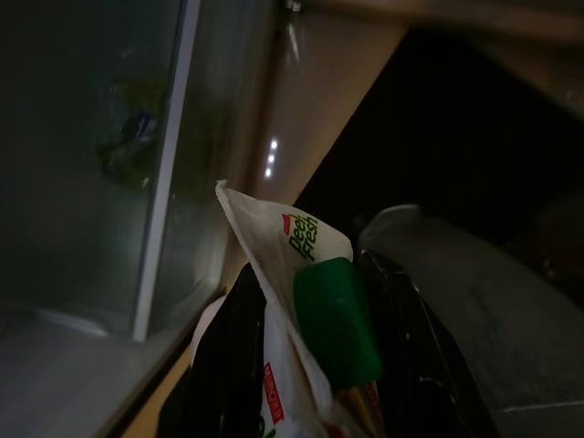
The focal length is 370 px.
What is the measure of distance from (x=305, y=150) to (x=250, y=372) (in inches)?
23.43

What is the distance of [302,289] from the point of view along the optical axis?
0.09 m

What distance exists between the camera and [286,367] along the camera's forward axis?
2.68 inches

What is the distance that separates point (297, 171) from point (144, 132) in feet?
0.84

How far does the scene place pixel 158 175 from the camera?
1.193 ft

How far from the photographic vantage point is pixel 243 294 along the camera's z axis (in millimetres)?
80

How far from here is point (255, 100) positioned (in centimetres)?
62.4

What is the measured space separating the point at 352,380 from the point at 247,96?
0.59 metres

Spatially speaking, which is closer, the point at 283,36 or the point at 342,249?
the point at 342,249

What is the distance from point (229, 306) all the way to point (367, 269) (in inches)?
1.36

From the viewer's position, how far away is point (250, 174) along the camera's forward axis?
0.66m

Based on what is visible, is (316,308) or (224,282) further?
(224,282)

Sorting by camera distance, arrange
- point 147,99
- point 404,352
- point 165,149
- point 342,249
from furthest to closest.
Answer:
1. point 147,99
2. point 165,149
3. point 342,249
4. point 404,352

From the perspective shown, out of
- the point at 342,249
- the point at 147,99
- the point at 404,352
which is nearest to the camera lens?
the point at 404,352

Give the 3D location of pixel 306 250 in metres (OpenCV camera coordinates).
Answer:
(0.004, 0.009, 0.102)

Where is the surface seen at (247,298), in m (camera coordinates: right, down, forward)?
(-0.010, 0.017, 0.079)

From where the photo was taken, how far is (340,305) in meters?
0.08

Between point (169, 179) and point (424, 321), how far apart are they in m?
0.33

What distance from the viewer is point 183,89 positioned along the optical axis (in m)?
0.34

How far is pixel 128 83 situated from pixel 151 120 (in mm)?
60

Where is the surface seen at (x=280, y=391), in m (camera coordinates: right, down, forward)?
(-0.002, 0.032, 0.067)

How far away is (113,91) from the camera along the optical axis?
0.52 m

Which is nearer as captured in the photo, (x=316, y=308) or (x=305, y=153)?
(x=316, y=308)
